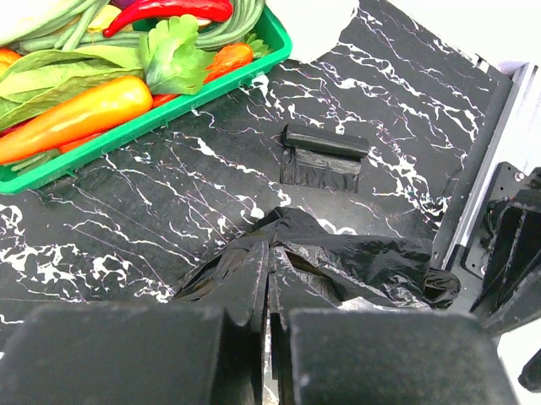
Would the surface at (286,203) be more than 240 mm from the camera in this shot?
yes

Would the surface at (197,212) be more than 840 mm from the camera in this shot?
no

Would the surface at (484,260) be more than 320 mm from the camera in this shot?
yes

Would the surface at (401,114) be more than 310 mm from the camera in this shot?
yes

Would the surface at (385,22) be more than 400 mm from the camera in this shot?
yes

